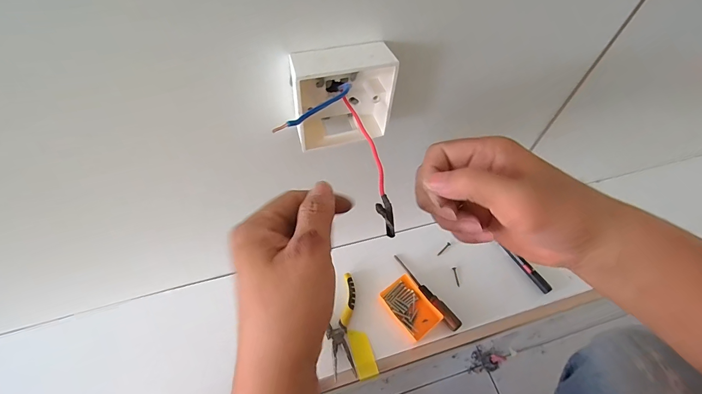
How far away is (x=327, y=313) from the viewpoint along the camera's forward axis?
21.5 cm

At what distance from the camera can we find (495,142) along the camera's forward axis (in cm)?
23.6

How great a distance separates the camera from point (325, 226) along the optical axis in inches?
8.97

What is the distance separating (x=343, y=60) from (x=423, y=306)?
43.8 cm

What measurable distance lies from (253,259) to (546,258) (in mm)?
201

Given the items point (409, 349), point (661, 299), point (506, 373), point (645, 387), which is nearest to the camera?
point (661, 299)

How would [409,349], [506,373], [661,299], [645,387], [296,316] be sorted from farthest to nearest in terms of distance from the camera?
[506,373] → [409,349] → [645,387] → [661,299] → [296,316]

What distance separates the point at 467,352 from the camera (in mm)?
716

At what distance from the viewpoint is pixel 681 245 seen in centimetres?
22.5

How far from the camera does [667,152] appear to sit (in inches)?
29.39

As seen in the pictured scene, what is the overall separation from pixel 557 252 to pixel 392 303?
374 mm

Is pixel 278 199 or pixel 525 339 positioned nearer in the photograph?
pixel 278 199

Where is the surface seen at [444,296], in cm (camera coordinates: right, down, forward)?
(16.5, 17.6, 60.2)

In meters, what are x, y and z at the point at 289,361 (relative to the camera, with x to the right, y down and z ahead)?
(-0.035, 0.093, 0.193)

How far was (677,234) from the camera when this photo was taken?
0.227m

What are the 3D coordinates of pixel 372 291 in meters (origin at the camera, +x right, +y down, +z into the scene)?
(0.038, 0.169, 0.604)

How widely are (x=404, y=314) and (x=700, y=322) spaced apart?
0.375m

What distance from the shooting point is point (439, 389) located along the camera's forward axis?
68.3cm

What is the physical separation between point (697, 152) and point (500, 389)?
2.149 ft

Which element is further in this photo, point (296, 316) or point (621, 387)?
point (621, 387)

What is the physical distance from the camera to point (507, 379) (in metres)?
0.691

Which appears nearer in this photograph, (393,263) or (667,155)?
(393,263)

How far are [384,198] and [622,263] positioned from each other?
0.541 ft
